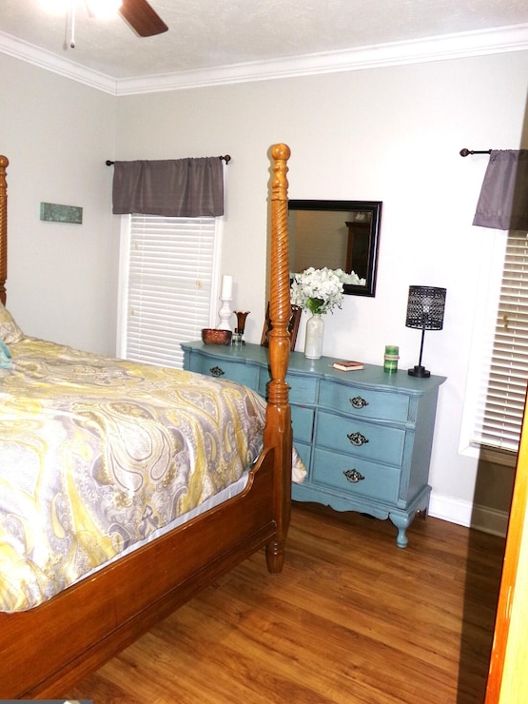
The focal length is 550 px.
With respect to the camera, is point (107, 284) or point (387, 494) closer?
point (387, 494)

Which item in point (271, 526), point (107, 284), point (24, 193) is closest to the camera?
point (271, 526)

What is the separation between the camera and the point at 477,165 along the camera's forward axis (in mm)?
2956

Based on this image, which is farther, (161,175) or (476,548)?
(161,175)

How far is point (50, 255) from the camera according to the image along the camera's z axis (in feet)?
13.0

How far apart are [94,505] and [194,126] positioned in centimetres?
306

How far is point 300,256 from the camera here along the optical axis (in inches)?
139

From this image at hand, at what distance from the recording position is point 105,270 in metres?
4.36

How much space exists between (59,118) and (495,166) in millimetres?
2907

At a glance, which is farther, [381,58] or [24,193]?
[24,193]

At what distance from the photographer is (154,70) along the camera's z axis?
152 inches

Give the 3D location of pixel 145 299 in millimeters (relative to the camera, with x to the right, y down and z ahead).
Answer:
(-922, -413, 4311)

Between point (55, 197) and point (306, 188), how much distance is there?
1805mm

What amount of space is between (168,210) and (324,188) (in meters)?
1.19

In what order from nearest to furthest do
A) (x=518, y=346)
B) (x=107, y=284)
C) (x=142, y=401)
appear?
(x=142, y=401) → (x=518, y=346) → (x=107, y=284)

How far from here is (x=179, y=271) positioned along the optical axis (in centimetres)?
412

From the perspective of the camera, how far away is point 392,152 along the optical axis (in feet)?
10.5

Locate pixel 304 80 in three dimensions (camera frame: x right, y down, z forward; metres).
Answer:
(0.26, -1.71, 3.43)

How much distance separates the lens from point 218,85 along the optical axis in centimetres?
375

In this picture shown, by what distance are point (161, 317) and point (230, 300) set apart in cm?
70

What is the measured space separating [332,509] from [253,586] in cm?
96

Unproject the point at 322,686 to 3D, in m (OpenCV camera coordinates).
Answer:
(0.20, 1.12, 1.90)

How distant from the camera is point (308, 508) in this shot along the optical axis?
130 inches
